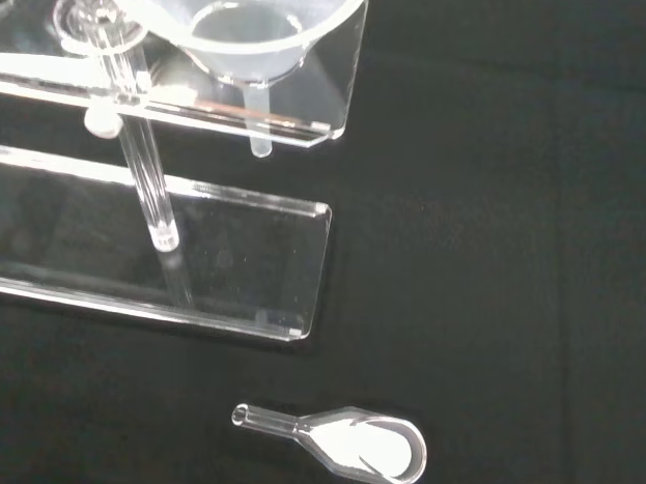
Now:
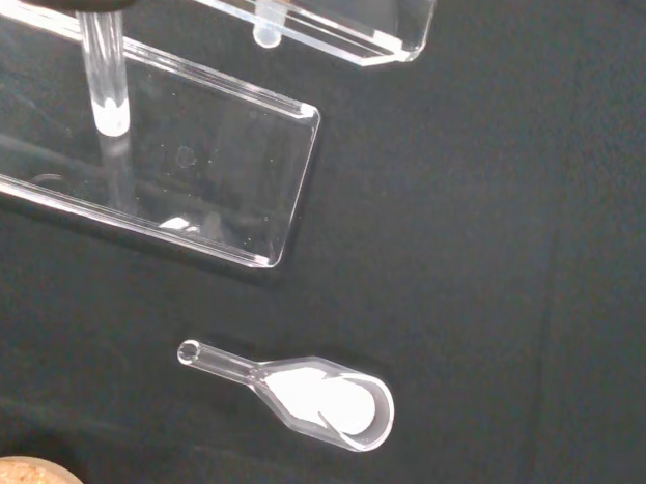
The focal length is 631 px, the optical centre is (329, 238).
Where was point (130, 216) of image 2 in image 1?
[184, 311]
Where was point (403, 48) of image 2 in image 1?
[331, 129]
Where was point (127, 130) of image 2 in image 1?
[177, 244]
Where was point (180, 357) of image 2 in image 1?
[234, 419]
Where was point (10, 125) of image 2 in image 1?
[89, 255]
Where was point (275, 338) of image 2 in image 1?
[313, 398]
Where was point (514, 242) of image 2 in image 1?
[519, 291]
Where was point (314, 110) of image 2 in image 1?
[326, 206]
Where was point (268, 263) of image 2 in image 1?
[300, 334]
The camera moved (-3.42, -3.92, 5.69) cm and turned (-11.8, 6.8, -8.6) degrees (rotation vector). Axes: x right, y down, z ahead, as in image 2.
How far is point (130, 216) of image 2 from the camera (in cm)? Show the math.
Match in image 1: (184, 311)
Lens distortion: small
Corrected for the turn = (184, 311) rotated by (11.8, -6.8, 8.6) degrees = (103, 152)
Disparity in y = 152 - 216 = -64 px
Pixels from centre = 152 - 238 = -86 px
Depth = (focal length * move down - pixels from centre * move ahead) / disparity = (631 * (-3.92) - (-86) * 5.69) / (-64) = (-2473.52 - (-489.34)) / (-64) = -1984.18 / (-64) = 31.0 cm
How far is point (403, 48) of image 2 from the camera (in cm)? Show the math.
Match in image 1: (331, 129)
Lens distortion: small
Corrected for the turn = (331, 129) rotated by (11.8, -6.8, 8.6) degrees = (281, -17)
Disparity in x = 281 - 403 = -122 px
Pixels from centre = 281 - 329 = -48 px
Depth = (focal length * move right - pixels from centre * move ahead) / disparity = (631 * (-3.42) - (-48) * 5.69) / (-122) = (-2158.02 - (-273.12)) / (-122) = -1884.9 / (-122) = 15.5 cm
